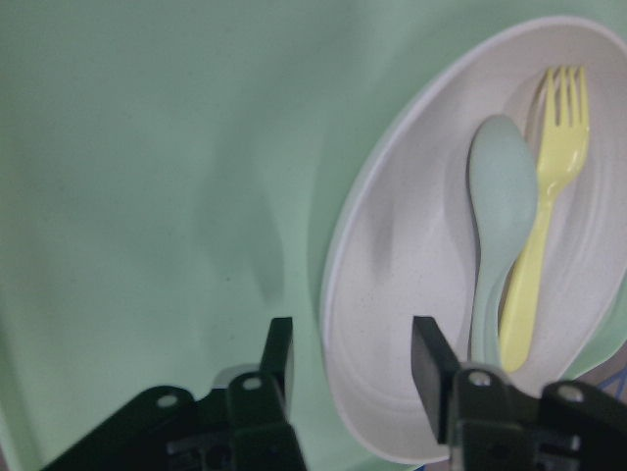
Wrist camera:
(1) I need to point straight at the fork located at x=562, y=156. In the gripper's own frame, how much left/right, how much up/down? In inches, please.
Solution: right: 3.7 in, then up: 2.5 in
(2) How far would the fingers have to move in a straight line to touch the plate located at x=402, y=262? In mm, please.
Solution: roughly 55 mm
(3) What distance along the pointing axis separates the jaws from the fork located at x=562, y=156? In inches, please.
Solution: roughly 2.3 in
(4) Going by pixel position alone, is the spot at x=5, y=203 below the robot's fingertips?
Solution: no
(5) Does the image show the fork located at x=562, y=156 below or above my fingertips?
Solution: above
